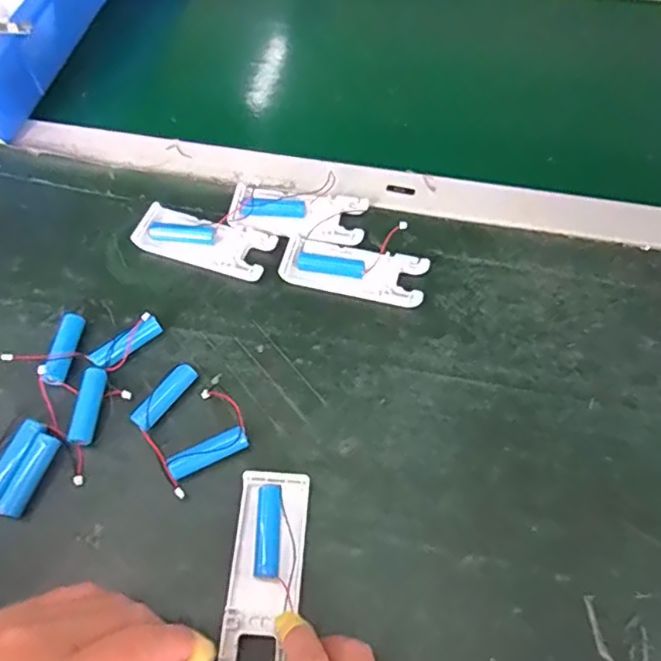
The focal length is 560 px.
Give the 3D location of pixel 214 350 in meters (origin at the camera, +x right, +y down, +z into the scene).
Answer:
(-0.081, 0.014, 0.392)

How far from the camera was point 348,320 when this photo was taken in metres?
0.40

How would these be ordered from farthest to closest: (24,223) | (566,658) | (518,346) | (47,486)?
(24,223)
(518,346)
(47,486)
(566,658)

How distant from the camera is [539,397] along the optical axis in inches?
14.74

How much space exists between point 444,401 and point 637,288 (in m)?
0.17

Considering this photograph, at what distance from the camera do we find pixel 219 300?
411 millimetres

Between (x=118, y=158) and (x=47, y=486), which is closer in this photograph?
(x=47, y=486)

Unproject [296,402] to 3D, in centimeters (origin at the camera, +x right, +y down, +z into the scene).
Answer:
(-2.3, 4.8, 37.3)

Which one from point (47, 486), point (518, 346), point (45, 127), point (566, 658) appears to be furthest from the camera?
point (45, 127)

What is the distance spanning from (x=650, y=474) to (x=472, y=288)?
0.17 m

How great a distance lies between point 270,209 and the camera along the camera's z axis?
435 mm

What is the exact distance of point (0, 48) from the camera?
1.395 ft

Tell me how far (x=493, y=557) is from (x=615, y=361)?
0.531 ft

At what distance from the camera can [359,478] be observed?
351mm

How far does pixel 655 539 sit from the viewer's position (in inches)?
12.97

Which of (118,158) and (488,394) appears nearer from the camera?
(488,394)

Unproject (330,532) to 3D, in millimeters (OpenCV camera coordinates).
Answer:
(0, 120, 334)

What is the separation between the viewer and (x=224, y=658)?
0.29 metres

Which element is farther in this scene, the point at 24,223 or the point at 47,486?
the point at 24,223

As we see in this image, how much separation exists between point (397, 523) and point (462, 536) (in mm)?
38

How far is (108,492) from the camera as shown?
0.34 meters

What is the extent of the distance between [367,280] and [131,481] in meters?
0.21

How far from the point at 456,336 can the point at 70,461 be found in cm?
26.7
